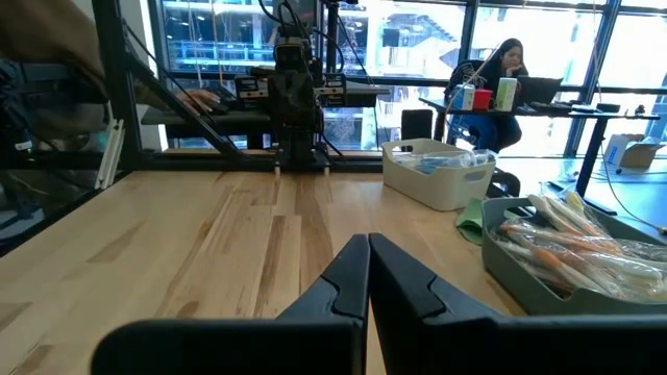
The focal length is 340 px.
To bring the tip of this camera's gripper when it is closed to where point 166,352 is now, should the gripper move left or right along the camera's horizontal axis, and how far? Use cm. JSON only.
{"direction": "left", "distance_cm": 2.9}

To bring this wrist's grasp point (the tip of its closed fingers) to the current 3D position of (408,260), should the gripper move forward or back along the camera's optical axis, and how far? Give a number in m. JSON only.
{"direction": "back", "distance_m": 0.026}

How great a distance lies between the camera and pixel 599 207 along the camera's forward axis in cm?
276.6

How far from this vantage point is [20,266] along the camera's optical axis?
363mm

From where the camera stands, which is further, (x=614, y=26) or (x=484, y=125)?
(x=614, y=26)

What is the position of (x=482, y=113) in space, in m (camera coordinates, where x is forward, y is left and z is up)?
(2.399, -1.019, 0.543)

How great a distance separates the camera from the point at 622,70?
3.759 m

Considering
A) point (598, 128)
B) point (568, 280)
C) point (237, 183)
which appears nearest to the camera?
point (568, 280)

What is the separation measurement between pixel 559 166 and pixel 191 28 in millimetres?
4248

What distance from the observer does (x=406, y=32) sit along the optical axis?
366.7 cm

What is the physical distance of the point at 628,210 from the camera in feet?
9.006

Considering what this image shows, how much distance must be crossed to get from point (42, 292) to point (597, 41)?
16.325 feet

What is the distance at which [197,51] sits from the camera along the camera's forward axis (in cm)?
352.7

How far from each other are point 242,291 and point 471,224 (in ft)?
1.127

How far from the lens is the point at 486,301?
0.355 metres

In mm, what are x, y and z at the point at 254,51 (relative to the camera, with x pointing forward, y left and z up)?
(3508, 882, 1436)

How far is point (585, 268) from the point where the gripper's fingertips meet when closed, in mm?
311

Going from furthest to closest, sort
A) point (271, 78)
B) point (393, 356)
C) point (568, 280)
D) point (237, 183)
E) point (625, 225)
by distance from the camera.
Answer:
1. point (237, 183)
2. point (271, 78)
3. point (625, 225)
4. point (568, 280)
5. point (393, 356)

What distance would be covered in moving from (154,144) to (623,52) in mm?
4818

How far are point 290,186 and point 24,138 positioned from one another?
586mm

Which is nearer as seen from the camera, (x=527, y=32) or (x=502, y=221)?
(x=502, y=221)

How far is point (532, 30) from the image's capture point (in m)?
3.707

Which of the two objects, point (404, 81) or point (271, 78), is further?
point (404, 81)

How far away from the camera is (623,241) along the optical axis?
350 millimetres

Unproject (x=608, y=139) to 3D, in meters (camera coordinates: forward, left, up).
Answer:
(3.698, -2.981, 0.554)

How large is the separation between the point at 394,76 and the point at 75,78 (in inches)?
132.54

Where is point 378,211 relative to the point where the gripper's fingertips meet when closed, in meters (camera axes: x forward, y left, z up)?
(0.440, -0.054, -0.019)
